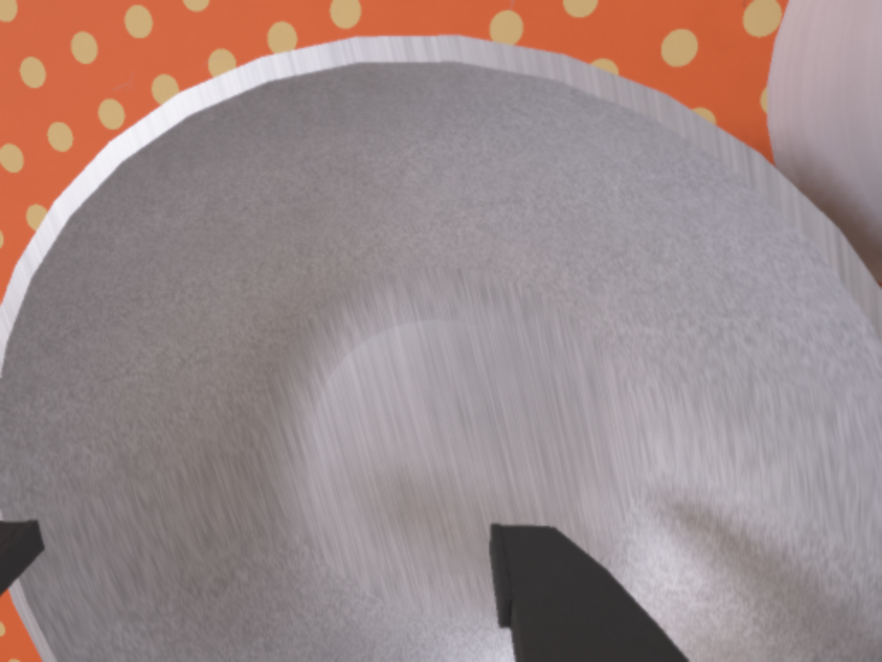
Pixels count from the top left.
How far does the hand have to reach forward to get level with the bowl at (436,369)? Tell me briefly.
3.9cm from the fingertips.
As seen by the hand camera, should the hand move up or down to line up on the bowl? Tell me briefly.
Direction: up.
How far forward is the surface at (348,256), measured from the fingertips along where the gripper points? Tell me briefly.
4.0cm along the approach axis.
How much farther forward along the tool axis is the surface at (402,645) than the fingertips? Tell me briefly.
Looks like 2.9cm.
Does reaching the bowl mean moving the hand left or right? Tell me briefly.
Easy: right.
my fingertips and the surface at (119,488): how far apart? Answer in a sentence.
That's about 4.9cm.
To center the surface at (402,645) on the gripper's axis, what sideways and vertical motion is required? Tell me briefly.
Roughly 1.8cm to the right and 5.4cm down.
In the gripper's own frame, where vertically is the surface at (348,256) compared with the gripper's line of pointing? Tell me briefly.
A correction of 3.6cm up.
